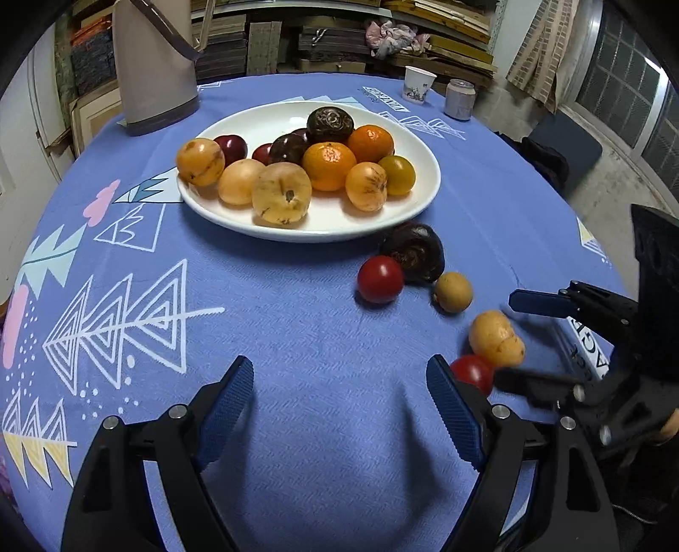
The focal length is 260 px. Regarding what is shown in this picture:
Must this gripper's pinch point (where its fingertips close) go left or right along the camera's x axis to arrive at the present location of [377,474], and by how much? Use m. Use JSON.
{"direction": "right", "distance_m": 0.020}

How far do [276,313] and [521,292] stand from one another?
0.592 ft

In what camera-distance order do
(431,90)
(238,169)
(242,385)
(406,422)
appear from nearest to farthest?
(242,385)
(406,422)
(238,169)
(431,90)

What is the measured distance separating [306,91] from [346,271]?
1.523 feet

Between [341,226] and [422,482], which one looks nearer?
[422,482]

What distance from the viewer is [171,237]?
0.19 m

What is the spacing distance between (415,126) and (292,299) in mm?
384

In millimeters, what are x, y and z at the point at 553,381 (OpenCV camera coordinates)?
(105, 46, 91)

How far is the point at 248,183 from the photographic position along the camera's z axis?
0.18 m

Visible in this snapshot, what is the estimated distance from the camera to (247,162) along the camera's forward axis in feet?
0.61

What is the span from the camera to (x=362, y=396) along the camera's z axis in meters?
0.14

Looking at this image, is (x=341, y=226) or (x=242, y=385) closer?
(x=242, y=385)

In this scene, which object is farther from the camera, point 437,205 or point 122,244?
point 437,205

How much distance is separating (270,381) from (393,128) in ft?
1.00

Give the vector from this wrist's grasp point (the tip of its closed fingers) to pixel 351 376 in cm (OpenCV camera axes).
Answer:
(0.6, 1.6, 1.6)

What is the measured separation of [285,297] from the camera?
17.0cm

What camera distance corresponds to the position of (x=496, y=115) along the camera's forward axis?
1227 millimetres

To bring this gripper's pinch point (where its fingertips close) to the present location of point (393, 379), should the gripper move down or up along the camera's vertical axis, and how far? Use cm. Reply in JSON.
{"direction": "down", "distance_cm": 2.0}

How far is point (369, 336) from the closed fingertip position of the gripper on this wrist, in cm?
3.7

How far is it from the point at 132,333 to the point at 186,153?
0.456 ft

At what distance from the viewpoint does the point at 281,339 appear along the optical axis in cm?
15.4

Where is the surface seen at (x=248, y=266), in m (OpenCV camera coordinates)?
(-0.066, -0.016, 0.179)

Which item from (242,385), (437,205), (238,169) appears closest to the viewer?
(242,385)

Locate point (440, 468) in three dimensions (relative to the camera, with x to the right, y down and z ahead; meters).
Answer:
(0.059, 0.105, 0.119)

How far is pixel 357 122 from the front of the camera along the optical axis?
0.29 meters

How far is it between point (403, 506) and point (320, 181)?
236mm

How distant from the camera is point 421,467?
4.68 inches
